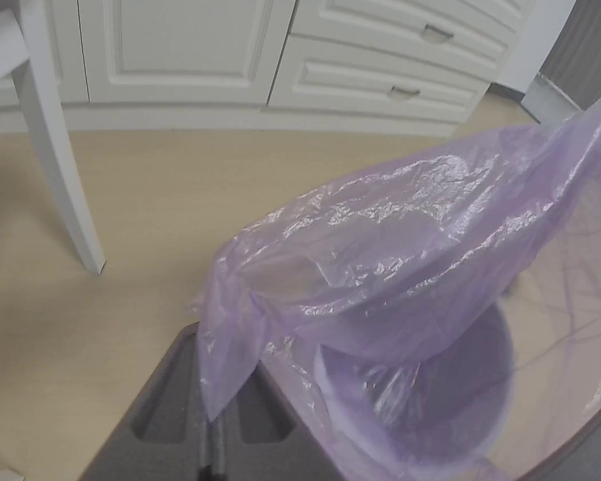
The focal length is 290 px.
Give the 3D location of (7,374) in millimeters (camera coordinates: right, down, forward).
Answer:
(-362, 207, 255)

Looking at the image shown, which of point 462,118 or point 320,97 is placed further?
point 462,118

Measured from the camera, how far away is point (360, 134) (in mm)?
861

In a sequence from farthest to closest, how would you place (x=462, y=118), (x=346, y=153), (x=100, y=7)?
1. (x=462, y=118)
2. (x=346, y=153)
3. (x=100, y=7)

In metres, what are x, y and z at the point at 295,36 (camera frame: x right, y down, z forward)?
(0.011, -0.403, 0.509)

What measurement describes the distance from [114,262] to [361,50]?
2.208 feet

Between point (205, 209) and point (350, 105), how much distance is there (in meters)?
0.482

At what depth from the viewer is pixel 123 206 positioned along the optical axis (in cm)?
45.9

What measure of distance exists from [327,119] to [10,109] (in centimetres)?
78.3

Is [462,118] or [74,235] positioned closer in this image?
[74,235]

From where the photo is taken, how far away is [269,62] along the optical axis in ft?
1.787

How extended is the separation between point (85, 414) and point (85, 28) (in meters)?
0.604

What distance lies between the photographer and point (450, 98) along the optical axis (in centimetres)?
86.7

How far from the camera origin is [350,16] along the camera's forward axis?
20.15 inches

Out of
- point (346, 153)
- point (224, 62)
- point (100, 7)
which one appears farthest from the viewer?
point (346, 153)

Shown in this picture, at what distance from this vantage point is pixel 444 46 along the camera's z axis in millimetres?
668

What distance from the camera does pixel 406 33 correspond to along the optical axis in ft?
1.955

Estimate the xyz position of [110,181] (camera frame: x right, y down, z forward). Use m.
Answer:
(-0.357, -0.103, 0.472)

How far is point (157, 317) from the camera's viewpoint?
0.391 meters

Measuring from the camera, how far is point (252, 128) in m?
0.698

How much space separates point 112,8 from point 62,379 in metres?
0.584

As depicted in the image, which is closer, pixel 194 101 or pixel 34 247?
pixel 34 247

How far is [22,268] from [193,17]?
524 mm
